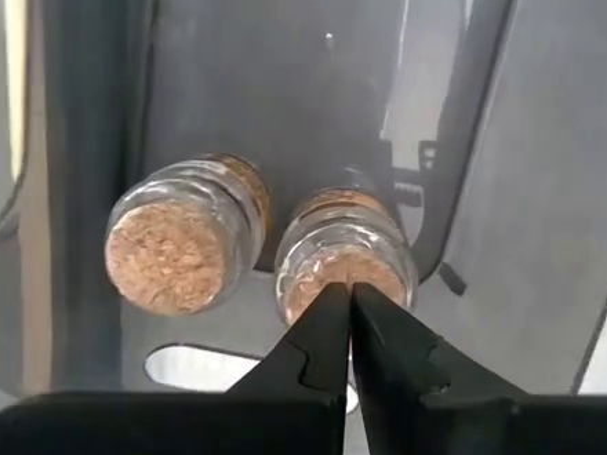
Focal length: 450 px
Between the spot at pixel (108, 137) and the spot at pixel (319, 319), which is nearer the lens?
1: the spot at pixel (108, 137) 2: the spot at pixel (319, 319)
2
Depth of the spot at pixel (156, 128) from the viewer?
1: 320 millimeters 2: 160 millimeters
2
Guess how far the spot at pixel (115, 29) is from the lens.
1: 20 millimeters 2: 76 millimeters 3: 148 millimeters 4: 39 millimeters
3
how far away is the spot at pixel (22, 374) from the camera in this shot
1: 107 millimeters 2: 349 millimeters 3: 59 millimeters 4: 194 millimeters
4
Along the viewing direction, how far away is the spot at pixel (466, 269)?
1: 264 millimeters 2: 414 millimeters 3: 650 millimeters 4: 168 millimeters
4
